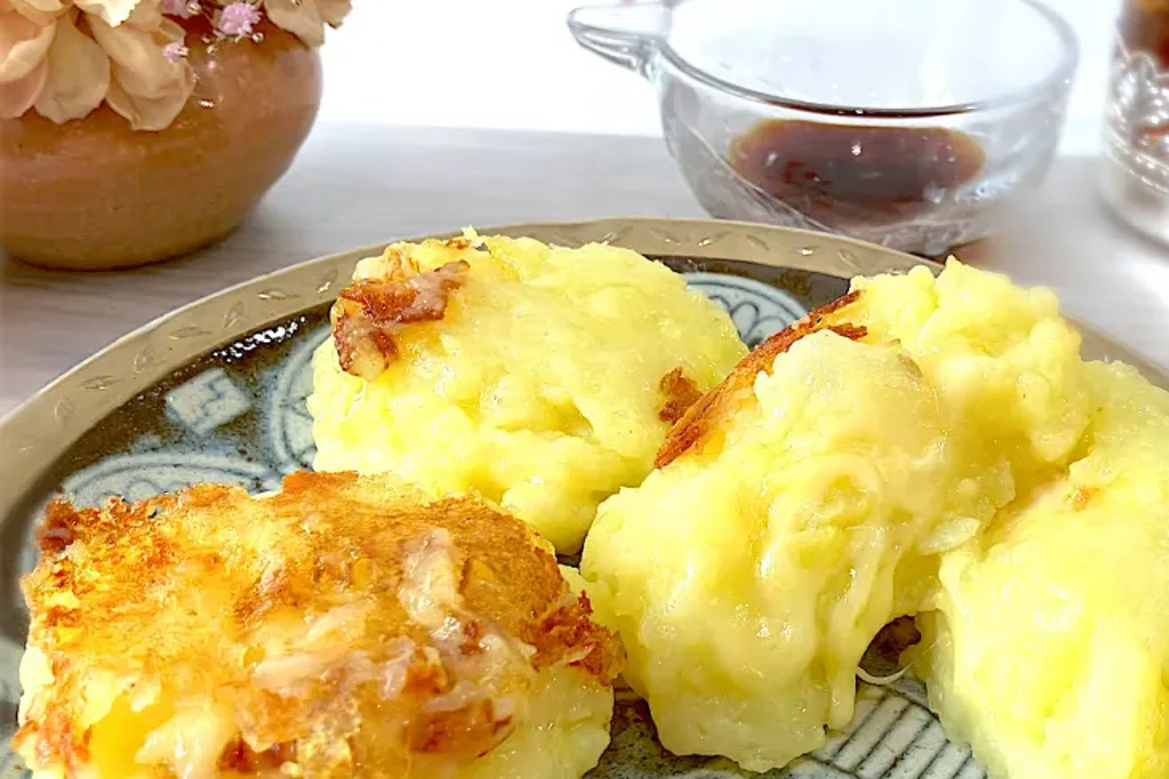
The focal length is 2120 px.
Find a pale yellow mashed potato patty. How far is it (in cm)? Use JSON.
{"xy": [827, 504], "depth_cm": 28.5}
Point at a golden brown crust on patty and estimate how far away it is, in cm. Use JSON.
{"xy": [298, 631], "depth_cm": 26.6}
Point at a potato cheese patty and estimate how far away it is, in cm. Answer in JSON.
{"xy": [1097, 627], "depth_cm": 27.0}
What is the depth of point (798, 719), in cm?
28.6
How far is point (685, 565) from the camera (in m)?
0.283
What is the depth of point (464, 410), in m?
0.311
